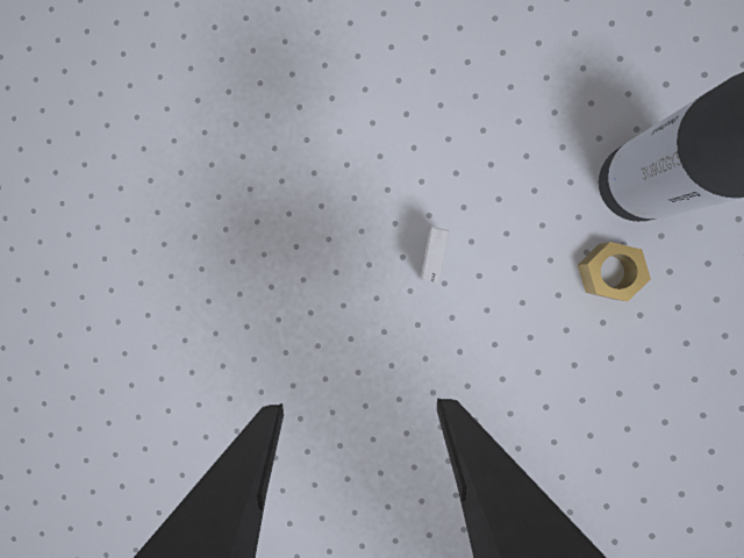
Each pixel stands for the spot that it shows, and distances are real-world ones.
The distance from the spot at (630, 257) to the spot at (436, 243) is 4.8 inches.
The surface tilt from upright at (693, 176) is 0°.
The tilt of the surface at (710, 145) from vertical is 24°.
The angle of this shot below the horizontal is 84°.
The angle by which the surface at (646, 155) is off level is 90°.
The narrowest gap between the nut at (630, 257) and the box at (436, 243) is 3.4 inches.
